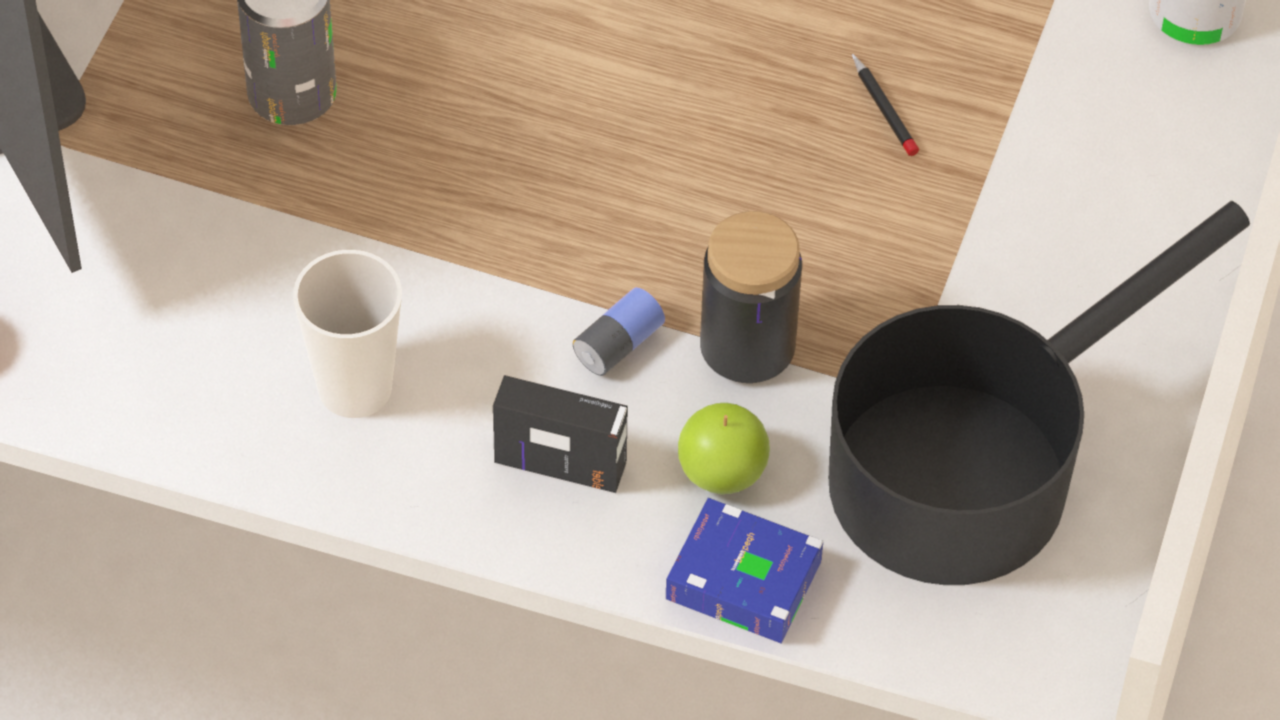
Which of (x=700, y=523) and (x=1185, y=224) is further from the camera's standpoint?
(x=1185, y=224)

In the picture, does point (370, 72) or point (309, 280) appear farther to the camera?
point (370, 72)

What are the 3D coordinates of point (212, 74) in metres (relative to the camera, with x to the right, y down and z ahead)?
(-0.317, -0.212, 2.932)

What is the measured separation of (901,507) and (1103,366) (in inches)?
9.79

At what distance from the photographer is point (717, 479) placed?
269.3 centimetres

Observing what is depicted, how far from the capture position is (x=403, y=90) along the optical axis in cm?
292.6

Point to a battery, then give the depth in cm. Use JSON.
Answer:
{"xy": [618, 331], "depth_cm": 276.7}

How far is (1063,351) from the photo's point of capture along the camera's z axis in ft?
8.820

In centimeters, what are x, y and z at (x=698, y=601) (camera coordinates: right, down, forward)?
(3.9, 16.3, 266.3)

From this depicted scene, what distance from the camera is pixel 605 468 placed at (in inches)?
106.51

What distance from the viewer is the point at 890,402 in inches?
109.06

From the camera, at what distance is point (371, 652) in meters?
3.508

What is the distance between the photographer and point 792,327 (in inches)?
108.16

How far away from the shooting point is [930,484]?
2.732m

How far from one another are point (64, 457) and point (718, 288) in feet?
1.539

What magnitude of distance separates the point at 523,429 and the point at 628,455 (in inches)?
3.55

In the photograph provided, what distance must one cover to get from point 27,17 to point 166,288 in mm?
357

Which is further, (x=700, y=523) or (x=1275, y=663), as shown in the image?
(x=1275, y=663)
